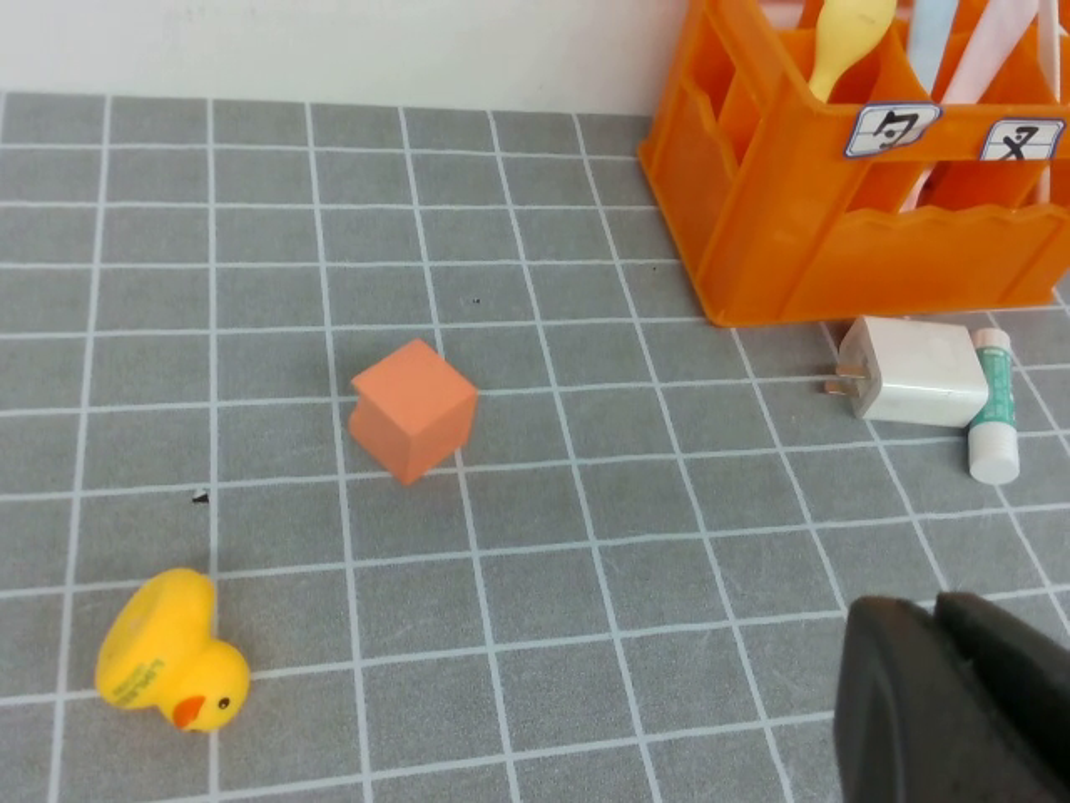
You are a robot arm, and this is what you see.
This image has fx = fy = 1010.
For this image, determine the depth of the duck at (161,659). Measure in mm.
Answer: about 312 mm
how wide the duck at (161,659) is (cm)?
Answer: about 5 cm
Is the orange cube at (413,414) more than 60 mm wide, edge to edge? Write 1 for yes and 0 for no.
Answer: 0
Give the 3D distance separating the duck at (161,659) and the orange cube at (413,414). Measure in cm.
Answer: about 13 cm
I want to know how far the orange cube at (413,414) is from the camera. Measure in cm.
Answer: about 39 cm
